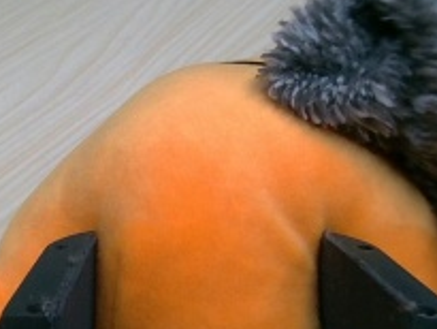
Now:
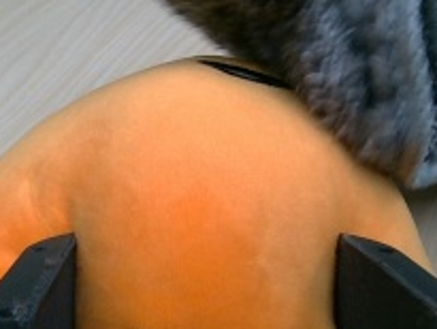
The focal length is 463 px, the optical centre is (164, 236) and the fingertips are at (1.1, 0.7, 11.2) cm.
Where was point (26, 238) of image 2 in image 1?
[193, 213]
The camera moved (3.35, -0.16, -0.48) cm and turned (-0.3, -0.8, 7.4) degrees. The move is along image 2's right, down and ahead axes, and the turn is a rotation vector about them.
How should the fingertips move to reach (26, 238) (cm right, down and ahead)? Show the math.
Same point in image 1: (193, 213)
Lens distortion: small
Corrected for the turn = (193, 213) rotated by (0.3, 0.8, -7.4) degrees = (196, 207)
Shift in x = 196 − 26 = 170 px
Pixels from centre = 196 − 164 = 32 px
Depth = (focal length × move right − pixels from centre × move ahead) / shift = (463 × 3.35 − 32 × (-0.48)) / 170 = (1551.05 − (-15.36)) / 170 = 1566.41 / 170 = 9.2 cm
Right of the camera = (x − centre x) × depth / focal length = (26 − 164) × 9.2 / 463 = -2.7 cm
Down from the camera = (y − centre y) × depth / focal length = (238 − 236) × 9.2 / 463 = 0.0 cm
Offset = (right, down, depth) − fingertips = (-2.7, 0.0, 9.2) − (1.1, 0.7, 11.2) = (-3.8, -0.7, -2.0) cm
Between the fingers? maybe
